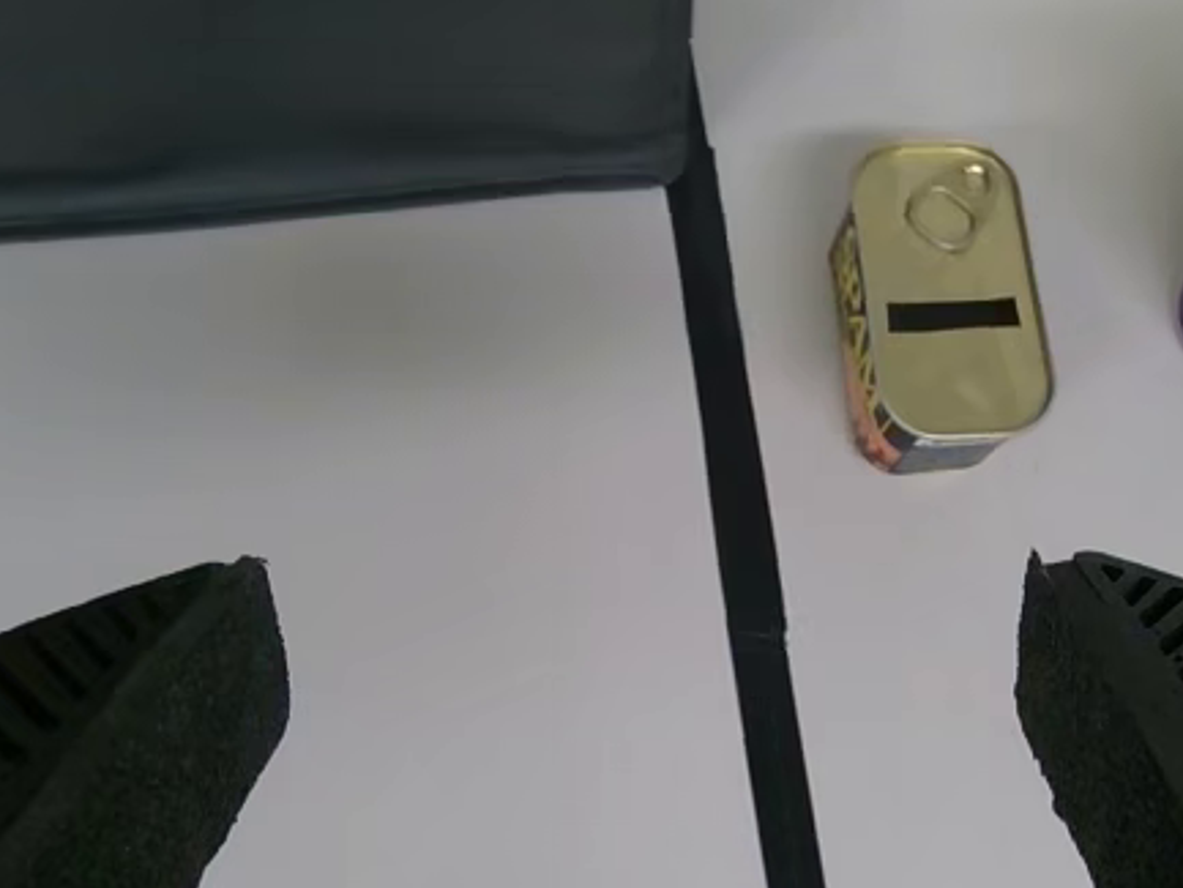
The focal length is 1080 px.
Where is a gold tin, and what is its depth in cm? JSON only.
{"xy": [930, 258], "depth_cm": 33.9}
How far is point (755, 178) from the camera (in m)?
0.391
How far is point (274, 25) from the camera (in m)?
0.293
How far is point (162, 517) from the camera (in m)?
0.342
